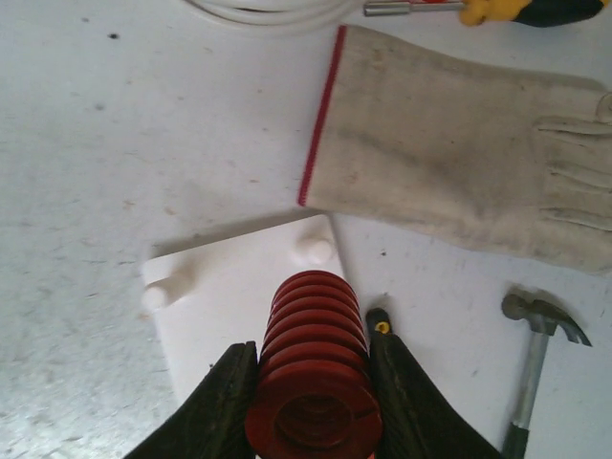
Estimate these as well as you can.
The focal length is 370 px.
<question>Would you say the point at (219, 28) is behind the point at (321, 424), depth-wise, from the camera's view? Yes or no?</question>
<answer>yes</answer>
<question>What's the distance from my viewpoint to the point at (140, 355) in cm? Answer in a sentence.</question>
<answer>The point at (140, 355) sits about 23.3 cm away.</answer>
<question>Estimate, in the real 3D scene, the distance from the point at (379, 348) to the point at (98, 393). Answer in cm. Answer in a sentence.</question>
<answer>My estimate is 21.9 cm.</answer>
<question>Who's farther from the camera here, the point at (379, 348) or the point at (20, 255)? Answer in a sentence.</question>
<answer>The point at (20, 255) is the farther one.</answer>
<question>What's the range from the camera to the point at (515, 205) in cm? Answer in a sentence.</question>
<answer>It's 25.4 cm away.</answer>
<question>How far away does the point at (98, 393) sit from the point where this was shot in cm? Answer in a sentence.</question>
<answer>I'd estimate 22.9 cm.</answer>
